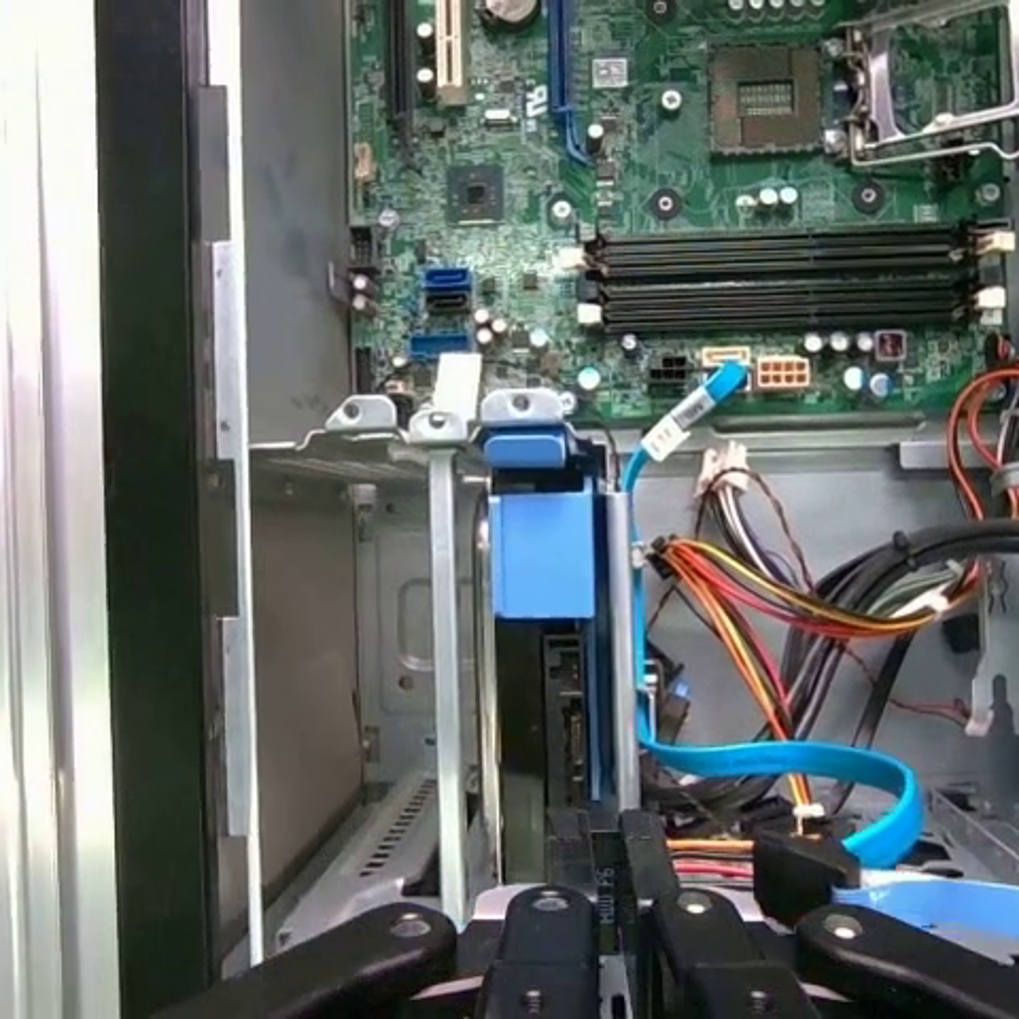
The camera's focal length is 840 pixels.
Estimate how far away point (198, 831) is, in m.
0.166
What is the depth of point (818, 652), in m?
0.273
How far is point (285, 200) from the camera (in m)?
0.267
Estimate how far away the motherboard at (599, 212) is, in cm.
31.9
